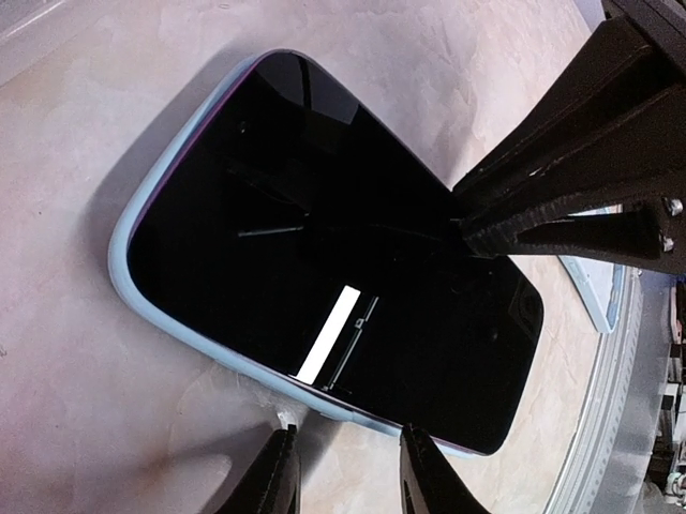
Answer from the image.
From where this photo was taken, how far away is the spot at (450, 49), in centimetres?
15.3 centimeters
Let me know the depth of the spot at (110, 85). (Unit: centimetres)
7.4 centimeters
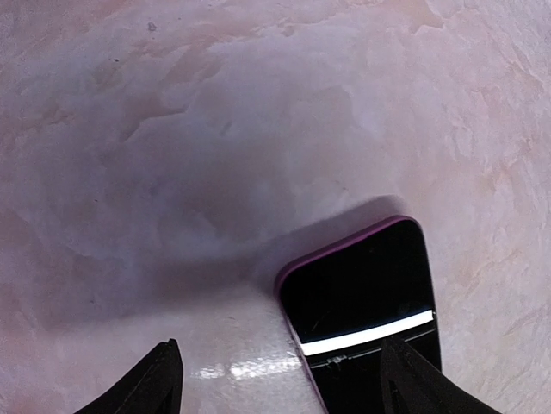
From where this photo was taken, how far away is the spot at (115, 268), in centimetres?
10.8 centimeters
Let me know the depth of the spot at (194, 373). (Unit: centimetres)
11.7 centimeters
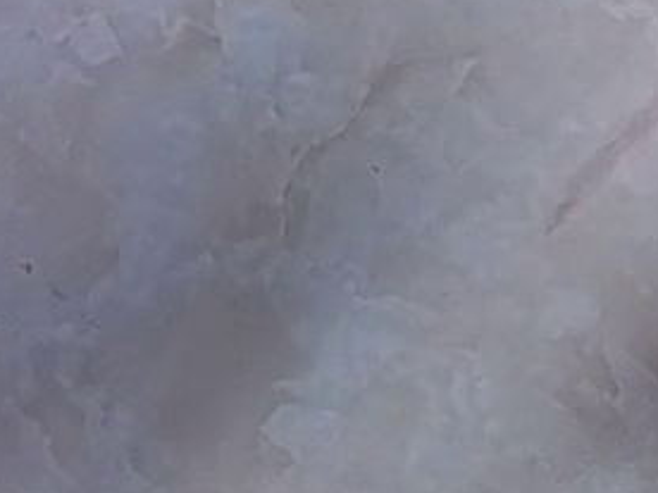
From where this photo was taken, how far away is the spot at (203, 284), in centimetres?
23.7 centimeters
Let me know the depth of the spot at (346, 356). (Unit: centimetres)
23.1 centimeters
